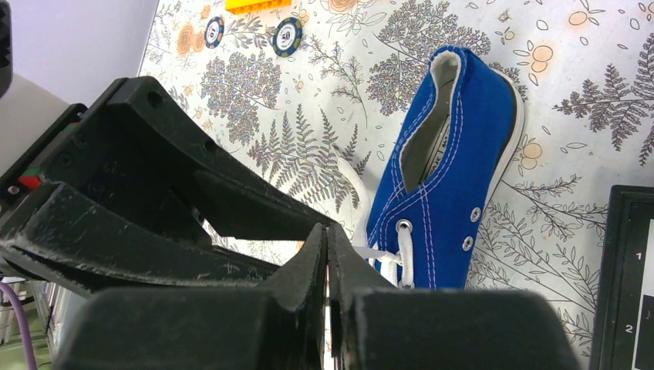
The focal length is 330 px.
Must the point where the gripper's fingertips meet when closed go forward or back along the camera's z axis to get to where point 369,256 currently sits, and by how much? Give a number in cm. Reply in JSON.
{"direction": "forward", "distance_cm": 4.3}

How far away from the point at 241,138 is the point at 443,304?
0.372 metres

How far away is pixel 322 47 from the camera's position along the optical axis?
0.312m

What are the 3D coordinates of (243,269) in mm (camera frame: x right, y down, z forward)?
(-37, 34, 141)

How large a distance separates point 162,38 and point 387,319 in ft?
1.981

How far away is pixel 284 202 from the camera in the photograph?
169mm

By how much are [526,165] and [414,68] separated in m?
0.108

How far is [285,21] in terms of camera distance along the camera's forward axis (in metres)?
0.344

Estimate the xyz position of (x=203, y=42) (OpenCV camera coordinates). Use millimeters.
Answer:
(-167, -194, 439)

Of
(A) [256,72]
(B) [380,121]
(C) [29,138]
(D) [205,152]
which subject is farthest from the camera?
(A) [256,72]

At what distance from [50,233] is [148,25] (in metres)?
0.581

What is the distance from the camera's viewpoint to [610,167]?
181 mm

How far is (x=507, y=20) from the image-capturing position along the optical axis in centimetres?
21.6

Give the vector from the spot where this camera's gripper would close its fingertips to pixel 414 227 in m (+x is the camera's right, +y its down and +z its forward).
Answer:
(0.048, 0.003, 0.036)

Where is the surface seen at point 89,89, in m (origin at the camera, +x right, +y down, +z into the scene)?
(-0.443, -0.184, 0.608)

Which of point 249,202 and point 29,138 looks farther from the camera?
point 249,202

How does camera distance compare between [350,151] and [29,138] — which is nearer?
[29,138]

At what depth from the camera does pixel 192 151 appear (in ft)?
0.499

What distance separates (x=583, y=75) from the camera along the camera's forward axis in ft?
0.624

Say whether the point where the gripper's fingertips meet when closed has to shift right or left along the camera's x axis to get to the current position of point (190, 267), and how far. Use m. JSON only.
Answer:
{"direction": "left", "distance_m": 0.054}

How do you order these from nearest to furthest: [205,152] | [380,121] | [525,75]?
1. [205,152]
2. [525,75]
3. [380,121]

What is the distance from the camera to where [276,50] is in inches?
13.82

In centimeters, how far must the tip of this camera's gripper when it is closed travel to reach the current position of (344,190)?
14.2

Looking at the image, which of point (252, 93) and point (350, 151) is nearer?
point (350, 151)

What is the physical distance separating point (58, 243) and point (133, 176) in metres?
0.052

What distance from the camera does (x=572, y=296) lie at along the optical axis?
18.9cm

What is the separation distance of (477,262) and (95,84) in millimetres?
703
